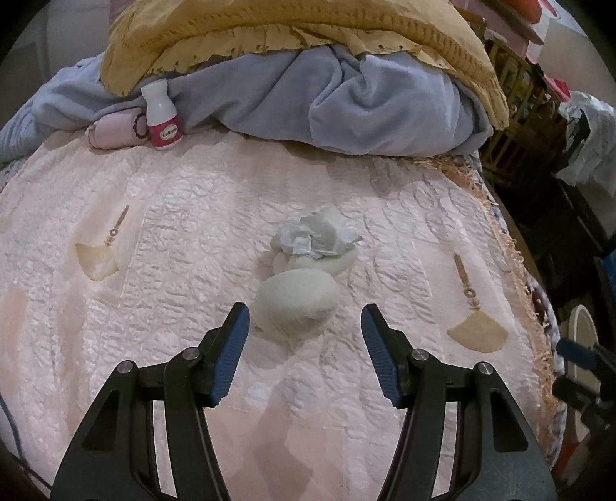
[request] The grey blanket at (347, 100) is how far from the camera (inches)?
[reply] approximately 7.7 in
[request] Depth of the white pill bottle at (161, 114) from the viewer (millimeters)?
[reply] approximately 252 mm
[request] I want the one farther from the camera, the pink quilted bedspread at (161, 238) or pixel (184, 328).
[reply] the pink quilted bedspread at (161, 238)
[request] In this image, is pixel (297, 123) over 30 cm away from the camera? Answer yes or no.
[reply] no
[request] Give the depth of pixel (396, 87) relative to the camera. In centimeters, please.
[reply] approximately 18.1 cm
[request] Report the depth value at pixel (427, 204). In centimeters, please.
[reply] approximately 24.4 cm
